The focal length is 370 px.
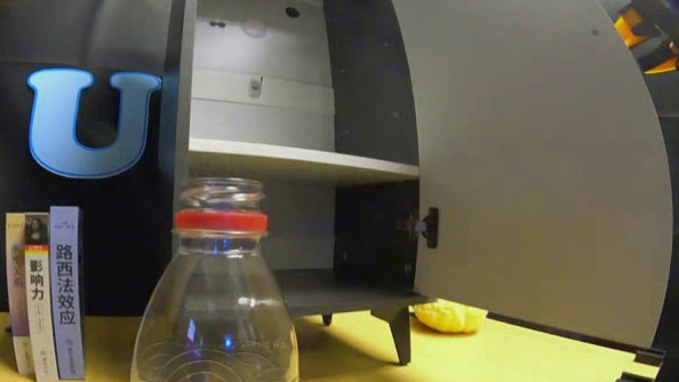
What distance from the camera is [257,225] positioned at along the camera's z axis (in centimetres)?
10.9

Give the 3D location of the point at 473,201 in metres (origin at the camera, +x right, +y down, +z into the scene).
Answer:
(0.179, 0.009, 0.461)

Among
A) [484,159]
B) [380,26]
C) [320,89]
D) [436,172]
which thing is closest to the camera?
[484,159]

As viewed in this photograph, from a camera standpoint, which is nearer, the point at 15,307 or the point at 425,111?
the point at 15,307

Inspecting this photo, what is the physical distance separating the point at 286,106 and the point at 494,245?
50.9 centimetres

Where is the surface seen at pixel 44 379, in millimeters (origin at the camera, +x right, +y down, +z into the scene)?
(-348, 264, 282)

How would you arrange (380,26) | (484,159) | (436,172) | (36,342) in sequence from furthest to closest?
(380,26), (436,172), (484,159), (36,342)

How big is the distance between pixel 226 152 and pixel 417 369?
18.24 inches

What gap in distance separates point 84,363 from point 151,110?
0.630 meters

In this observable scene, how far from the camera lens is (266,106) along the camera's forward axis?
715mm

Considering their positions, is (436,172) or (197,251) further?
(436,172)

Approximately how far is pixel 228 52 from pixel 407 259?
0.566m

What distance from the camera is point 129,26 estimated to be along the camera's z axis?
744mm

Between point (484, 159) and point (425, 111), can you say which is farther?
point (425, 111)

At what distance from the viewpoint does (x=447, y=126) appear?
1.671ft

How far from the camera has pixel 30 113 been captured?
0.573 meters

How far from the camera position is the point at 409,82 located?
585 millimetres

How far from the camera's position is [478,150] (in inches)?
18.14

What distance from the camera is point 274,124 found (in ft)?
2.366

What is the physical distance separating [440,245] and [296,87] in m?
0.480

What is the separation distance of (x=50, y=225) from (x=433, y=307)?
0.704 metres

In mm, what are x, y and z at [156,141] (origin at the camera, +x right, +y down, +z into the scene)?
(-397, -138, 736)

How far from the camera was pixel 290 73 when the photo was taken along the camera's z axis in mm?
768
